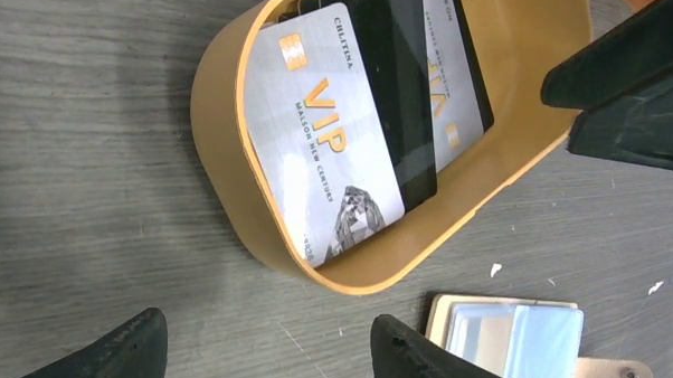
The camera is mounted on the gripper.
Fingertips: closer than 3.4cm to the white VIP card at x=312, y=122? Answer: no
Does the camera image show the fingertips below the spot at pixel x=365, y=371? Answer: no
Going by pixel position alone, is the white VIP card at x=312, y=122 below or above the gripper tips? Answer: above
